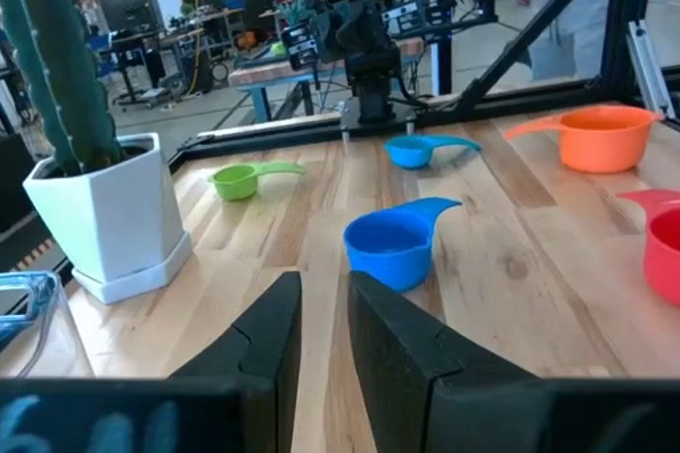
In a re-render with exponential distance fog, which would show stronger contrast, the red measuring cup seen at 676,265 or the blue measuring cup seen at 389,234?
the red measuring cup
If the red measuring cup seen at 676,265 were pushed straight away from the blue measuring cup seen at 389,234, which way would it move from the camera's view, right or left?
right
In 'the blue measuring cup seen at 389,234 is ___ the camera than the red measuring cup seen at 676,265', which phrase, closer to or farther from, would make the sentence right?
farther from
Keeping the blue measuring cup seen at 389,234 visible while masking the red measuring cup seen at 676,265, from which side of the image should a card slide in: left or right?
right
